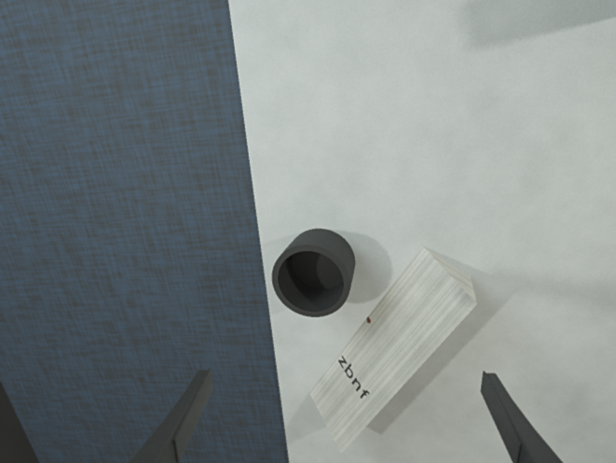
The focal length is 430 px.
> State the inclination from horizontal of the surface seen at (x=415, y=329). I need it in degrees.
44
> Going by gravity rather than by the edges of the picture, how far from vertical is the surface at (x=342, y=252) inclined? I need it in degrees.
2
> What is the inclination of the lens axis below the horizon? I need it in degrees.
66
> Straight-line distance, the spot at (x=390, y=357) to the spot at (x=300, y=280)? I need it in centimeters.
8.1
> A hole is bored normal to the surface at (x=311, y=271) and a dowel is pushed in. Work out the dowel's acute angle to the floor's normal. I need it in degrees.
0
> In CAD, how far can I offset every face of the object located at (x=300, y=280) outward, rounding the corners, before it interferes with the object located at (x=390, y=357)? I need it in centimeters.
2.6
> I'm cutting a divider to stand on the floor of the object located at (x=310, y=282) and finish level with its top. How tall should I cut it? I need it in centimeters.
3.0
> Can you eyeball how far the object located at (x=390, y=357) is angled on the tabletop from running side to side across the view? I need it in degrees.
60
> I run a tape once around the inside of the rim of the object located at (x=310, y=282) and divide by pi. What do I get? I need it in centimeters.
4.2
